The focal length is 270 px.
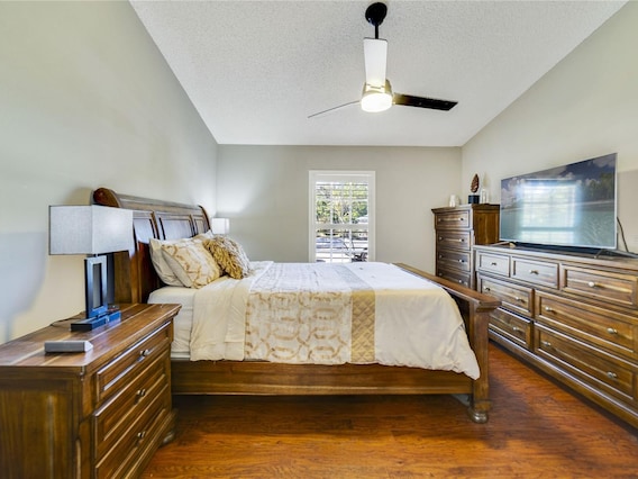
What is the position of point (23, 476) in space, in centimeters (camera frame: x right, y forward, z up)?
(-99, 89, -79)

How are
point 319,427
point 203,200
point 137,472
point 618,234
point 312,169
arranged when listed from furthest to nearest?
point 312,169 > point 203,200 > point 618,234 > point 319,427 > point 137,472

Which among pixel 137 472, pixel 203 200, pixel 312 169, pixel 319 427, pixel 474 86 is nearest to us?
pixel 137 472

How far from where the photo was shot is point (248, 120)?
344cm

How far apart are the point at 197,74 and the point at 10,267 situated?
2272mm

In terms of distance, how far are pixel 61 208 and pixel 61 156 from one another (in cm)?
53

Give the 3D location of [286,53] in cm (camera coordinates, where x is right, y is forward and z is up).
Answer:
(-28, 235, 162)

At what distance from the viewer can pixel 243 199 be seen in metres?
4.15

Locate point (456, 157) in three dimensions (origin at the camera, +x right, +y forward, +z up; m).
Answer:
(2.16, 4.31, 1.29)

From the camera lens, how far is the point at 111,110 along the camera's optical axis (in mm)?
1766

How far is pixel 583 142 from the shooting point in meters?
2.34

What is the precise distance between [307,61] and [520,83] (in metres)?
2.22

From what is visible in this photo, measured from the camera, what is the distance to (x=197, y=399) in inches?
74.8

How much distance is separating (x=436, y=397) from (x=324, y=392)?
862 millimetres

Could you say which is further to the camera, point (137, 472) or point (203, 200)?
point (203, 200)

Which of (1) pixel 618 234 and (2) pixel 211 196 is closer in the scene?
(1) pixel 618 234

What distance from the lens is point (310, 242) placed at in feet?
13.9

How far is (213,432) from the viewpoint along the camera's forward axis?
1606 millimetres

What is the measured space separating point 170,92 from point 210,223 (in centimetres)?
154

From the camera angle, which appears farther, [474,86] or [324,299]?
[474,86]

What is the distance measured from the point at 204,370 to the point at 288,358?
0.54m

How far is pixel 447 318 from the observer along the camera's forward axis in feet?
5.57

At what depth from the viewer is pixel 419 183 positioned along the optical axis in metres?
4.30
